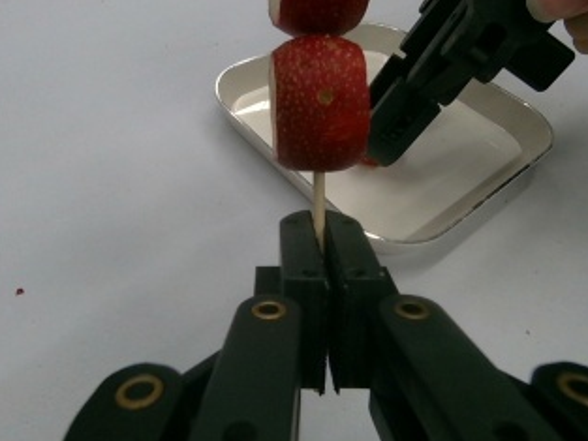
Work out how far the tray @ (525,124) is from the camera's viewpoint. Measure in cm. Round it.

24 cm.

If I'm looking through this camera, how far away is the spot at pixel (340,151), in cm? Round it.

9 cm.

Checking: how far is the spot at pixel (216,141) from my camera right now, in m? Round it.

0.22 m.

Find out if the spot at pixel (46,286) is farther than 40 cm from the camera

No.

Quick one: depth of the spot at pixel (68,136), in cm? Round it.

21 cm.

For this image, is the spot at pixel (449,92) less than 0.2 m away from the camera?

Yes.

